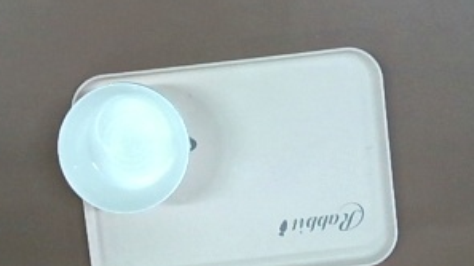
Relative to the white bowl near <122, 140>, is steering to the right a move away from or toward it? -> away from
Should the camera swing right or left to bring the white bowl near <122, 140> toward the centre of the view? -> left
